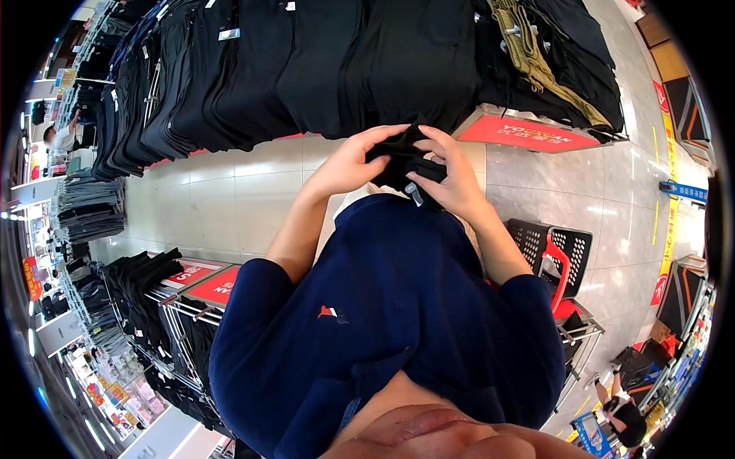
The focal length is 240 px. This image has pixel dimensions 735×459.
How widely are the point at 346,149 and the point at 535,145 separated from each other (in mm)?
1457

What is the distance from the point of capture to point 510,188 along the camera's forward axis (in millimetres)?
1294

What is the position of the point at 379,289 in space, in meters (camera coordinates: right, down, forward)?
(0.019, 0.074, 0.284)

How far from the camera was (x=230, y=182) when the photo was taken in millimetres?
1566

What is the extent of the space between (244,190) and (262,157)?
0.948 ft

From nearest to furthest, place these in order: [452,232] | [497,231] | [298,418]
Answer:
[298,418] → [497,231] → [452,232]

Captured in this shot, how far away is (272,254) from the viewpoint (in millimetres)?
373

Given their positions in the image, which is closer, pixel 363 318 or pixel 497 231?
pixel 363 318

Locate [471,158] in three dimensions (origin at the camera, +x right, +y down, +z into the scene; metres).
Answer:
(0.647, -0.435, 1.281)

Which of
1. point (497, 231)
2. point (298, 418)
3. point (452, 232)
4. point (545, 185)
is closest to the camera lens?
point (298, 418)

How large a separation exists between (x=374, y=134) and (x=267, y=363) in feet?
0.979

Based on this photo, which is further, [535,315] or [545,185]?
[545,185]

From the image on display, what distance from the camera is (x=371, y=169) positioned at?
1.033 ft

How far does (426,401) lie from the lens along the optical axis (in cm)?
16.3

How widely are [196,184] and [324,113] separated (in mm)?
1590

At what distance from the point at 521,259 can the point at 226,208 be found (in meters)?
1.869

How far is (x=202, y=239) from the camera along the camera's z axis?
5.540ft

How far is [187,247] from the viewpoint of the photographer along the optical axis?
173.0 cm

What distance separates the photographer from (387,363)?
0.614ft

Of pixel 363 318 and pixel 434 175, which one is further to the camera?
pixel 434 175

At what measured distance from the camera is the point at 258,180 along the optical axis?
1.557m

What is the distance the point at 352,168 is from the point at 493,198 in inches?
52.01

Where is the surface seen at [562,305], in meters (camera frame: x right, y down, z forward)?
(0.958, 0.365, 0.792)
